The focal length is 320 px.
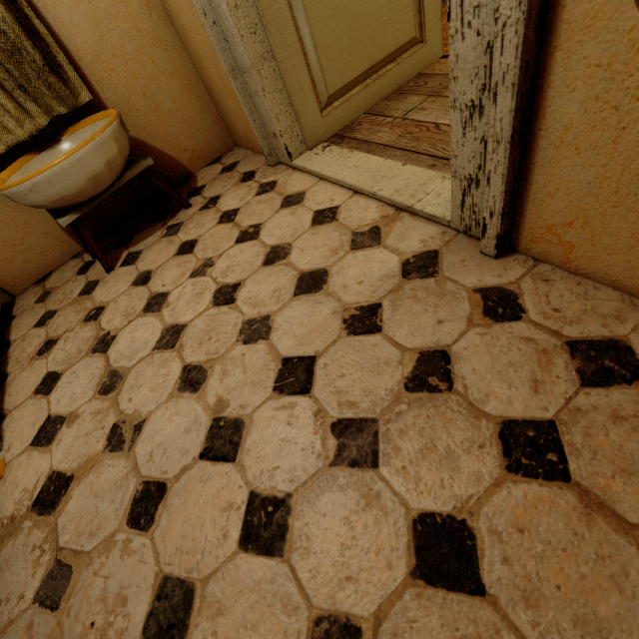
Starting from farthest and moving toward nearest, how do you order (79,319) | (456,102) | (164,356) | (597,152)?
(79,319)
(164,356)
(456,102)
(597,152)

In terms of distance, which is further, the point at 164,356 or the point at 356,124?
the point at 356,124

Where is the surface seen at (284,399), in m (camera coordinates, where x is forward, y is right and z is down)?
(0.96, -0.11, 0.24)

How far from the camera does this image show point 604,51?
22.1 inches

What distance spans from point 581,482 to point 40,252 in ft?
9.23

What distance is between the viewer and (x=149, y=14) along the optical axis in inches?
70.6

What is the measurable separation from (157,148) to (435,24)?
6.18 feet

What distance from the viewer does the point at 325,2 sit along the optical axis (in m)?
1.50

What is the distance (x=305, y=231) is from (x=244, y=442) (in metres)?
0.93

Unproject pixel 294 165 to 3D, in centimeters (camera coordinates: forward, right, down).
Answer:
(183, -15, -88)

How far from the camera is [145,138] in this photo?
81.3 inches

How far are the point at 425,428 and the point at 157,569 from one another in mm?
752

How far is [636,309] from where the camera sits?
0.79 m

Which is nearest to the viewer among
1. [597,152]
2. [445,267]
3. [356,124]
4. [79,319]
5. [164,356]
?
[597,152]

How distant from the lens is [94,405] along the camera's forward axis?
1.22m

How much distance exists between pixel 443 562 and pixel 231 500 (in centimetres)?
52

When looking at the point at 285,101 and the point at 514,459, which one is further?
the point at 285,101

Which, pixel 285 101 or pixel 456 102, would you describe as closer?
pixel 456 102

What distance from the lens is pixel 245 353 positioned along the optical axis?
3.68 feet

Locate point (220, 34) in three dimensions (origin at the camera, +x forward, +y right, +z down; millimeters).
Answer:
(1478, -459, -1318)

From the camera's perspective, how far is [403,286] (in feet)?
3.51

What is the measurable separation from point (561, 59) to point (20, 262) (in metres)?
2.75

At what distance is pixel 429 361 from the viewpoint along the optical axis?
2.89 feet
